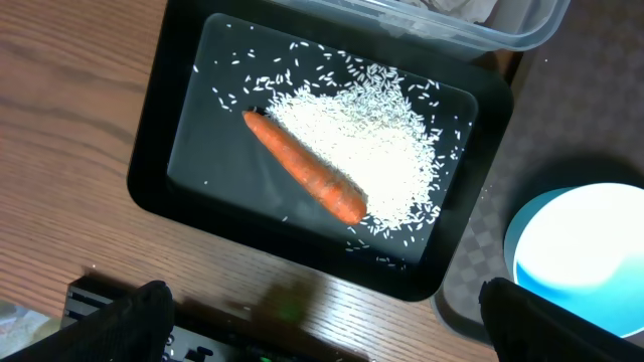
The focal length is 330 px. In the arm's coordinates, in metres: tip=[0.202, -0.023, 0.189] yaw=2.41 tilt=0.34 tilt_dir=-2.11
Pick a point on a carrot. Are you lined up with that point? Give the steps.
Carrot: pixel (301, 180)
Spot straight below the gripper: (337, 198)
Gap right in the picture ≈ -0.030 m
Gap up in the picture ≈ 0.014 m
Picture right, in the arm's axes = (cos(yaw), sin(yaw)) = (cos(2.41), sin(2.41)) = (-0.744, 0.668)
Picture up, in the arm's axes = (-sin(yaw), cos(yaw)) = (-0.668, -0.744)
Move = gap right × picture right + gap up × picture up = -0.030 × (-0.744, 0.668) + 0.014 × (-0.668, -0.744) = (0.013, -0.030) m
Target = tip + move = (0.202, -0.023) + (0.013, -0.030) = (0.215, -0.053) m
Length of the move = √(0.013² + (-0.030)²) = 0.033 m
Lined up (within 0.02 m)? 0.033 ≥ 0.02, so no
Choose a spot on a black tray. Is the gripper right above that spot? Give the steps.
Black tray: pixel (161, 151)
Spot straight below the gripper: (337, 198)
Gap right in the picture ≈ -0.159 m
Gap up in the picture ≈ 0.036 m
Picture right, in the arm's axes = (cos(yaw), sin(yaw)) = (cos(2.41), sin(2.41)) = (-0.744, 0.668)
Picture up, in the arm's axes = (-sin(yaw), cos(yaw)) = (-0.668, -0.744)
Move = gap right × picture right + gap up × picture up = -0.159 × (-0.744, 0.668) + 0.036 × (-0.668, -0.744) = (0.094, -0.133) m
Target = tip + move = (0.202, -0.023) + (0.094, -0.133) = (0.296, -0.156) m
Length of the move = √(0.094² + (-0.133)²) = 0.163 m
Lined up (within 0.02 m)? 0.163 ≥ 0.02, so no
